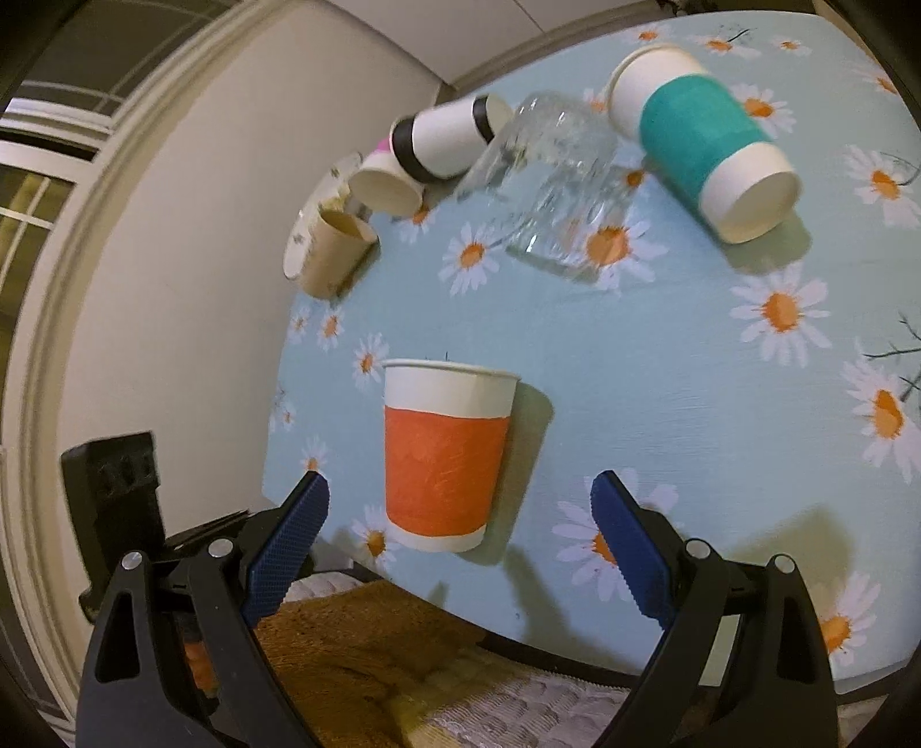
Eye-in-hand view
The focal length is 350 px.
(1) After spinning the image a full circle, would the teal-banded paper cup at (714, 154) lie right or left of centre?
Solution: right
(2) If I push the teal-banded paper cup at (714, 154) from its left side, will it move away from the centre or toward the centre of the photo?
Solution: away from the centre
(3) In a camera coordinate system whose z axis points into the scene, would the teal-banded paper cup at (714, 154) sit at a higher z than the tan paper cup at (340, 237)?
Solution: no
